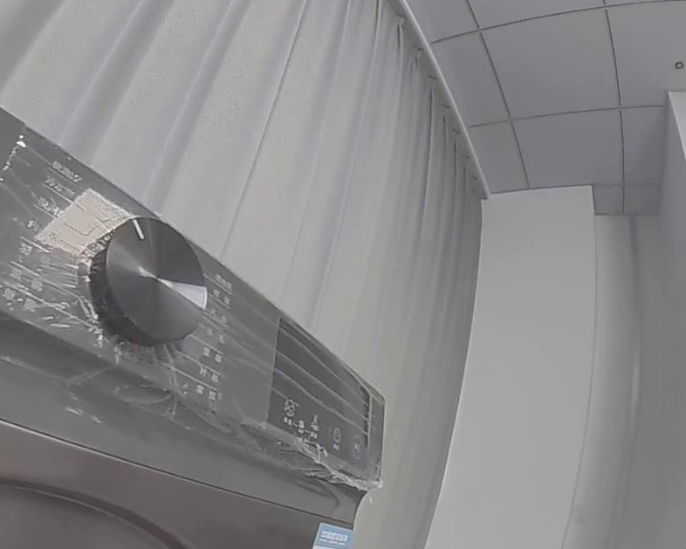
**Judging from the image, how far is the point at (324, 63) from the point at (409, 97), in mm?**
About 798 millimetres

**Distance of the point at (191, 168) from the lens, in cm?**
About 97.6 centimetres

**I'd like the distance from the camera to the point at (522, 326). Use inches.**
About 109.3 inches

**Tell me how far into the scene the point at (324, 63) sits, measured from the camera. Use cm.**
About 155.9 centimetres

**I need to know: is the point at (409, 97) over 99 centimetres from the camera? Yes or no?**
Yes

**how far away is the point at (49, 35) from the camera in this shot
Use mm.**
About 706 millimetres

